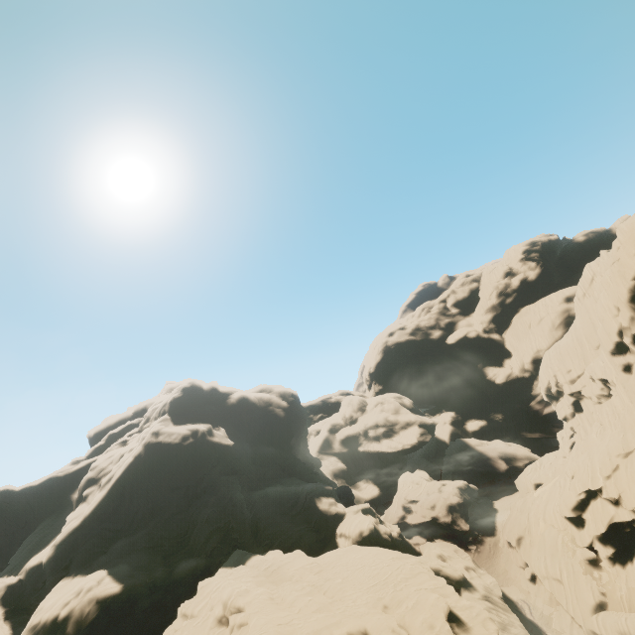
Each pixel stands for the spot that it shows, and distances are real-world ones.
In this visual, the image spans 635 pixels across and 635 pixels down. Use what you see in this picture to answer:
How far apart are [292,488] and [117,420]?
146 feet

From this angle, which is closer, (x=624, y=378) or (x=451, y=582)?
(x=451, y=582)

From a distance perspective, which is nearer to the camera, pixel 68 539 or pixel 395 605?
pixel 395 605

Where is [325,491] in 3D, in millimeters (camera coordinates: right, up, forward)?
(1419, -29307, 53438)

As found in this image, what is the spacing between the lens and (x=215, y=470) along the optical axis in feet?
168

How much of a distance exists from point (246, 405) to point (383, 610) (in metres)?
49.8

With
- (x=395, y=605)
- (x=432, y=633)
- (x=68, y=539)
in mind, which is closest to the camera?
(x=432, y=633)

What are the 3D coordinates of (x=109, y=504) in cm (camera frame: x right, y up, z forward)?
(-2850, -2564, 4353)

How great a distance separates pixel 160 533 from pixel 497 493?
6381cm

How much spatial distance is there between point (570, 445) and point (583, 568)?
2628 centimetres

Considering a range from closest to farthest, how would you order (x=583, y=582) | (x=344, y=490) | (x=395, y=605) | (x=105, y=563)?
(x=395, y=605), (x=583, y=582), (x=105, y=563), (x=344, y=490)

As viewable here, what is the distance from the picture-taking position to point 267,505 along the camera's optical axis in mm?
49469

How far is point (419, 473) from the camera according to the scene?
69.8 m

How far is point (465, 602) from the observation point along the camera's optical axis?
27.3 meters

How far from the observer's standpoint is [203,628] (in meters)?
25.5

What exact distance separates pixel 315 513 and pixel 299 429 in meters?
23.0

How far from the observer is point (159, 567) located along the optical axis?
123ft

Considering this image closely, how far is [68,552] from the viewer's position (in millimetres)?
38844

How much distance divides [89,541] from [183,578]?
44.1ft

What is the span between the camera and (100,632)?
99.0ft

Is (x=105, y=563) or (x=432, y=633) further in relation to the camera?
(x=105, y=563)

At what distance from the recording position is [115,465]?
48.8m

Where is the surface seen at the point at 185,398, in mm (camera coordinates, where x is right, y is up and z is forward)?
(-26426, -16133, 63344)
